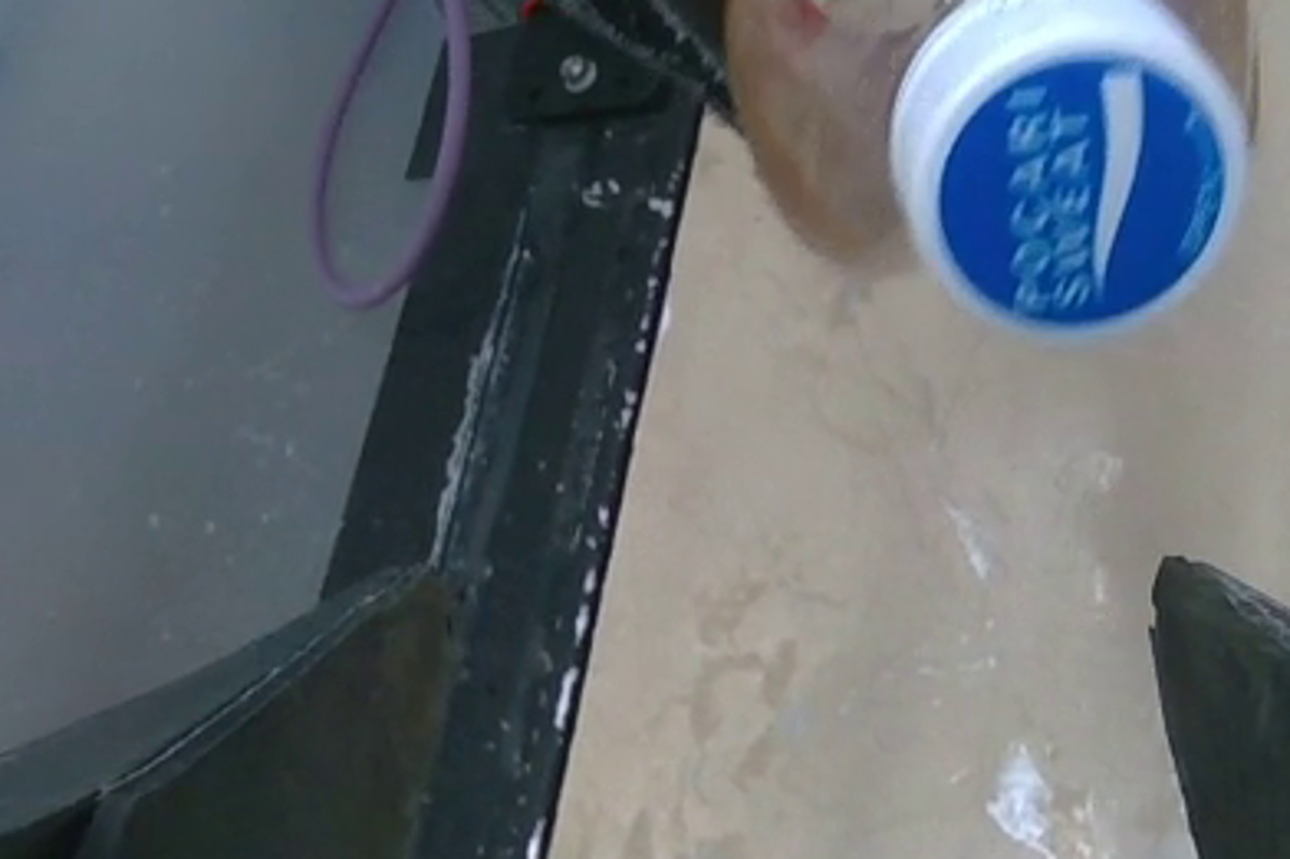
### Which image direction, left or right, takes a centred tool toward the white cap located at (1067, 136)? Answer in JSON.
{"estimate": "right"}

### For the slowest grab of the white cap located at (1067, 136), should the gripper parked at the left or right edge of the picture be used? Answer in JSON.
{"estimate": "left"}

